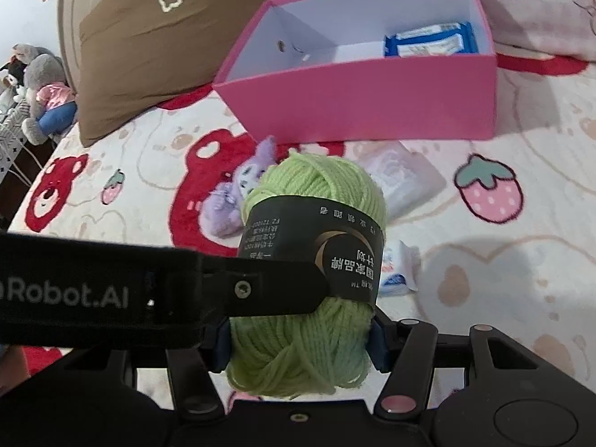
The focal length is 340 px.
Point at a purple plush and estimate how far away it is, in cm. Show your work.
Pixel: (222, 205)
Endpoints: (208, 231), (275, 152)
Size in the image = √((275 − 208)² + (231 − 152)²) = 104 px
Physical size ≈ 10.2 cm
Distance = focal length × physical size ÷ size in the image = 340 × 10.2 ÷ 104 = 33.3 cm
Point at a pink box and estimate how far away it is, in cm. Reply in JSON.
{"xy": [307, 73], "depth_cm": 25.5}
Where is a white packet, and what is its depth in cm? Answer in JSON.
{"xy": [407, 179], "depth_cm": 26.0}
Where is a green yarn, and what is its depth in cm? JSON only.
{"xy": [287, 356], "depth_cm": 10.1}
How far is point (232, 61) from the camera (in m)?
0.316
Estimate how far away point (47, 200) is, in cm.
54.8
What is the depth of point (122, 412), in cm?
4.8
